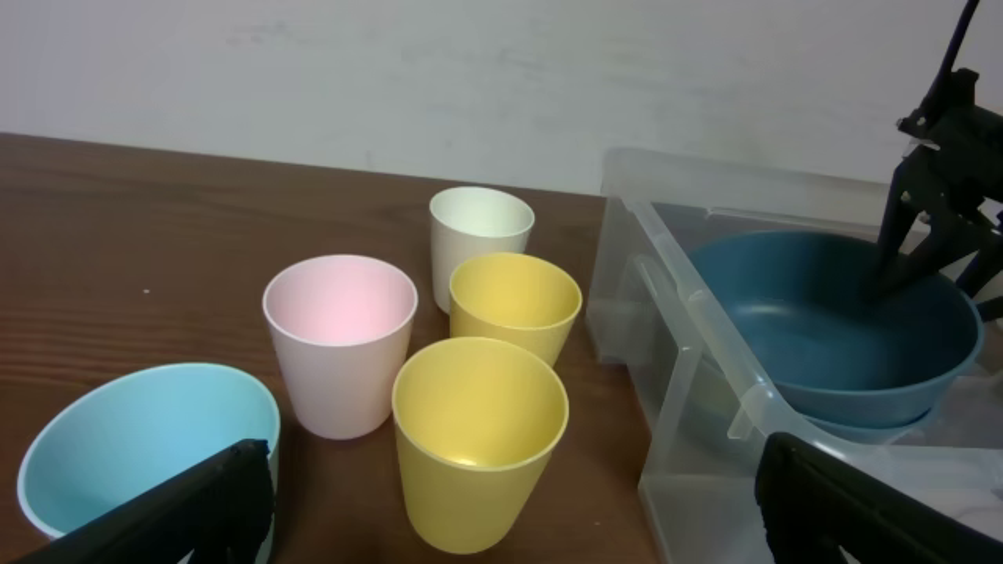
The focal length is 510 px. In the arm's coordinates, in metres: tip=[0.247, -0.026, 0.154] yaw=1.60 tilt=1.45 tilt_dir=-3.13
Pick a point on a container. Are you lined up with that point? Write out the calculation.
Container: at (684, 202)
Going straight down, the gripper lands: below the picture
Gap right in the picture: about 0.147 m
Gap up in the picture: about 0.298 m
Picture right, in the arm's axes = (cos(yaw), sin(yaw)) = (cos(1.60), sin(1.60)) = (-0.029, 1.000)
Picture up, in the arm's axes = (-sin(yaw), cos(yaw)) = (-1.000, -0.029)
Move = gap right * picture right + gap up * picture up = 0.147 * (-0.029, 1.000) + 0.298 * (-1.000, -0.029) = (-0.302, 0.138) m
New position = tip + move = (0.247, -0.026) + (-0.302, 0.138) = (-0.055, 0.112) m
Length of the move = sqrt((-0.302)^2 + 0.138^2) = 0.332 m
Lined up (within 0.02 m)? 0.332 >= 0.02, so no
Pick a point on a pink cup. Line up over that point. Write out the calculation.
Pink cup: at (339, 303)
Going straight down, the gripper lands: below the picture
Gap right in the picture: about -0.079 m
Gap up in the picture: about 0.178 m
Picture right, in the arm's axes = (cos(yaw), sin(yaw)) = (cos(1.60), sin(1.60)) = (-0.029, 1.000)
Picture up, in the arm's axes = (-sin(yaw), cos(yaw)) = (-1.000, -0.029)
Move = gap right * picture right + gap up * picture up = -0.079 * (-0.029, 1.000) + 0.178 * (-1.000, -0.029) = (-0.176, -0.084) m
New position = tip + move = (0.247, -0.026) + (-0.176, -0.084) = (0.071, -0.110) m
Length of the move = sqrt((-0.176)^2 + (-0.084)^2) = 0.195 m
Already lined up (within 0.02 m)? 0.195 >= 0.02, so no
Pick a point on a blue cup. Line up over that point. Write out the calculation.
Blue cup: at (168, 414)
Going straight down, the gripper lands: below the picture
Gap right in the picture: about -0.123 m
Gap up in the picture: about 0.083 m
Picture right, in the arm's axes = (cos(yaw), sin(yaw)) = (cos(1.60), sin(1.60)) = (-0.029, 1.000)
Picture up, in the arm's axes = (-sin(yaw), cos(yaw)) = (-1.000, -0.029)
Move = gap right * picture right + gap up * picture up = -0.123 * (-0.029, 1.000) + 0.083 * (-1.000, -0.029) = (-0.079, -0.125) m
New position = tip + move = (0.247, -0.026) + (-0.079, -0.125) = (0.168, -0.151) m
Length of the move = sqrt((-0.079)^2 + (-0.125)^2) = 0.148 m
Already lined up (within 0.02 m)? 0.148 >= 0.02, so no
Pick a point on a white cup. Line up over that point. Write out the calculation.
White cup: at (481, 218)
Going straight down, the gripper lands: below the picture
Gap right in the picture: about -0.002 m
Gap up in the picture: about 0.292 m
Picture right, in the arm's axes = (cos(yaw), sin(yaw)) = (cos(1.60), sin(1.60)) = (-0.029, 1.000)
Picture up, in the arm's axes = (-sin(yaw), cos(yaw)) = (-1.000, -0.029)
Move = gap right * picture right + gap up * picture up = -0.002 * (-0.029, 1.000) + 0.292 * (-1.000, -0.029) = (-0.292, -0.010) m
New position = tip + move = (0.247, -0.026) + (-0.292, -0.010) = (-0.045, -0.036) m
Length of the move = sqrt((-0.292)^2 + (-0.010)^2) = 0.292 m
Already lined up (within 0.02 m)? 0.292 >= 0.02, so no
